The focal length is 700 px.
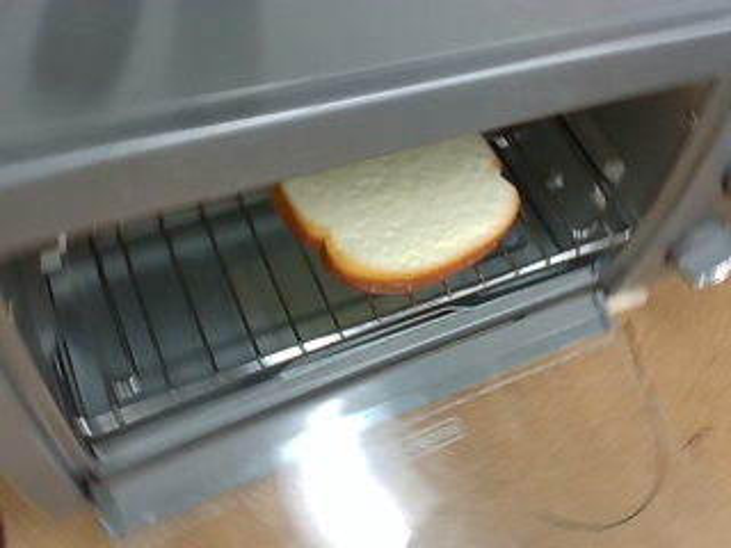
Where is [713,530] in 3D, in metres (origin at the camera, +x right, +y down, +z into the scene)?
(0.199, 0.153, 0.417)

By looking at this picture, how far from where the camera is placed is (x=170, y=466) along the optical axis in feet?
1.041

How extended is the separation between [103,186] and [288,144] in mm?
54

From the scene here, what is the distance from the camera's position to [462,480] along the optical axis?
0.407 metres

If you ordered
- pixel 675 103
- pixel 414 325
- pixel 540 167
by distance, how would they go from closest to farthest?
pixel 675 103 → pixel 414 325 → pixel 540 167

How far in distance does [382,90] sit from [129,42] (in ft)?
0.248

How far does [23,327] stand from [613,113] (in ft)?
0.905

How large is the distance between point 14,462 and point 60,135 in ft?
0.415

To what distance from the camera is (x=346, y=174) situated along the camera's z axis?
1.013 ft

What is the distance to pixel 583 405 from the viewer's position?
44.5 centimetres

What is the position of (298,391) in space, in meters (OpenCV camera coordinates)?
(-0.038, 0.057, 0.333)

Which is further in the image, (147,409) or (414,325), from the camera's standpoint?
(414,325)

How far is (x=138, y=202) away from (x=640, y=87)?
0.614ft

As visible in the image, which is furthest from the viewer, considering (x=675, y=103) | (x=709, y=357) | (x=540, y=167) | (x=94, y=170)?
(x=709, y=357)

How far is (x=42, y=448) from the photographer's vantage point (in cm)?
25.0

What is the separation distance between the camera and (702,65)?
0.897 feet

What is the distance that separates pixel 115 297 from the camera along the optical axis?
342mm

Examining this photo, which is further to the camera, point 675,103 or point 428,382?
point 428,382

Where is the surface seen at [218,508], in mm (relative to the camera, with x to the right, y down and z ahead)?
(-86, 127, 378)

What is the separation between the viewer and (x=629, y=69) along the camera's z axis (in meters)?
0.256

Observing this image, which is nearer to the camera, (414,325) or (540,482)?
(414,325)

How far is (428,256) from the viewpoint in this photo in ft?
0.970

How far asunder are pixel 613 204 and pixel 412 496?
195 millimetres
